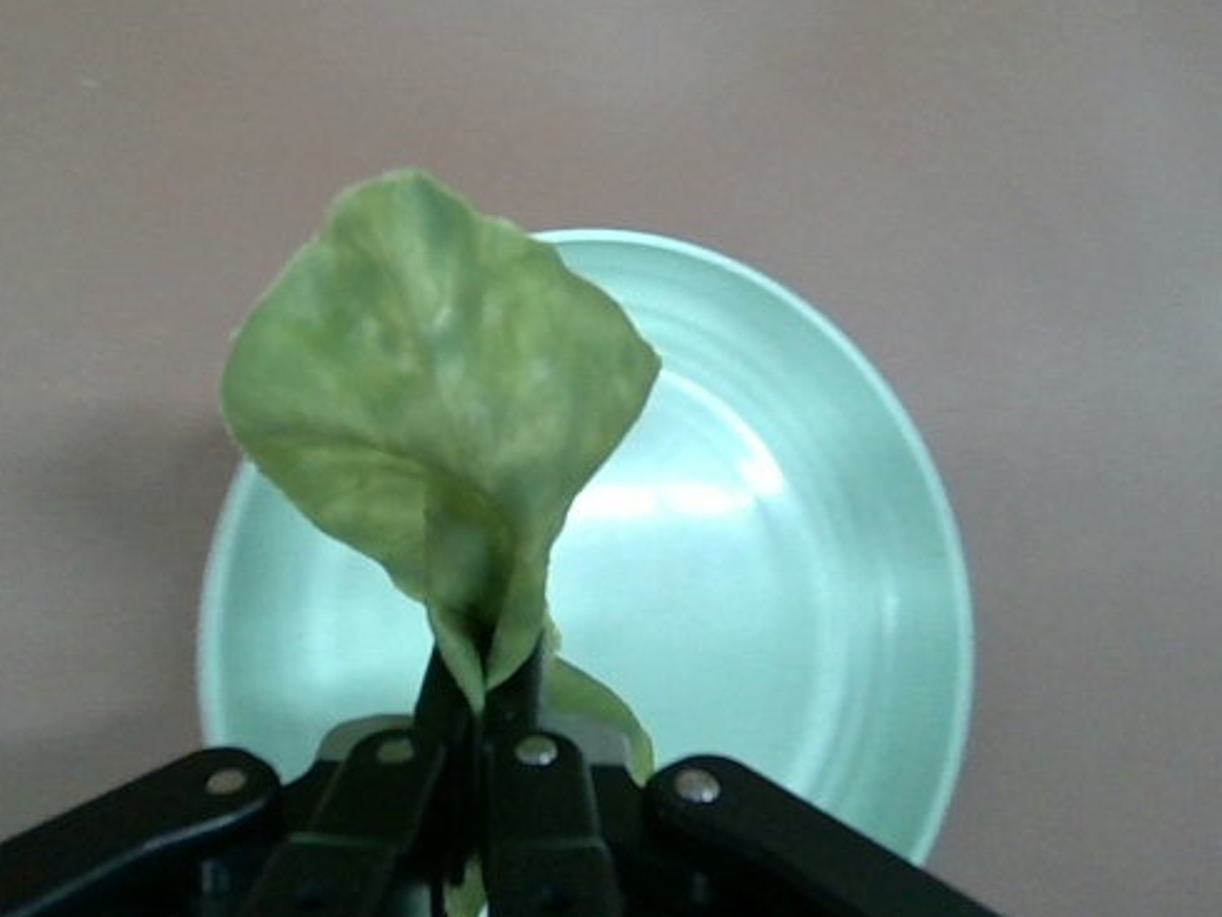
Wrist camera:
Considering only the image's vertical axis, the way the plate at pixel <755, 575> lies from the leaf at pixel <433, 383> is down.
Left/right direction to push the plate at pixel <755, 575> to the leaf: left.
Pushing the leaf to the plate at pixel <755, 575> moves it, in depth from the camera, farther
